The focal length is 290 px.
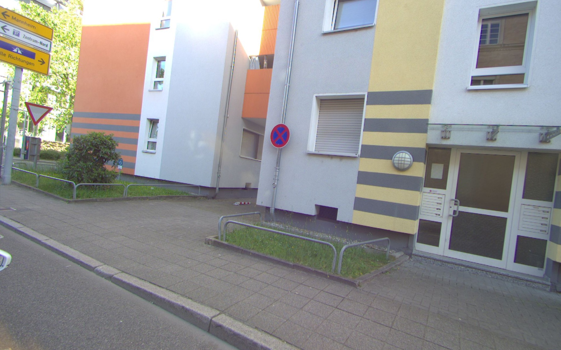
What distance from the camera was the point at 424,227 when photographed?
6018 mm

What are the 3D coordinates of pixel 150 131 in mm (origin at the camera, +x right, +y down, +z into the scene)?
(-6253, -2369, 13759)

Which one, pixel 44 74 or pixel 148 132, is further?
pixel 148 132

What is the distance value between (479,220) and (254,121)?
33.9 ft

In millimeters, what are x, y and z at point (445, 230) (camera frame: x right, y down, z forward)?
(3291, 921, 5810)

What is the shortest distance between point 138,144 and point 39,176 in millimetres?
3916

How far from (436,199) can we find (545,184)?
171 centimetres

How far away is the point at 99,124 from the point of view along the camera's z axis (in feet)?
49.3

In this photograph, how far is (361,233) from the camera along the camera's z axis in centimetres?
637

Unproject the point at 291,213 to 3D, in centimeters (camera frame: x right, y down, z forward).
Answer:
(24, 73, 726)

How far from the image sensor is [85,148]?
9632 millimetres

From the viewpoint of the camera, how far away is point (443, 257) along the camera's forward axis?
5.74m

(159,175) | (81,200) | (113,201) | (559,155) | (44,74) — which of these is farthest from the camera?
(159,175)

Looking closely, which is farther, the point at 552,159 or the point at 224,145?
the point at 224,145

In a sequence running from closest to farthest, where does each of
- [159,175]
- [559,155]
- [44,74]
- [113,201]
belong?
[559,155] → [113,201] → [44,74] → [159,175]

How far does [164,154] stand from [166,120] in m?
1.45

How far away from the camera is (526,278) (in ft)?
16.4

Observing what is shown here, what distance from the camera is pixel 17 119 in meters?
29.4

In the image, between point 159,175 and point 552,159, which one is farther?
point 159,175

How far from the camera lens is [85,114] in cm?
1551

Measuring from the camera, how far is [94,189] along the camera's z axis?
29.8 feet

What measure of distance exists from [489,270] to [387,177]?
93.9 inches

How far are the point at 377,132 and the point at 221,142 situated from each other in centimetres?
757
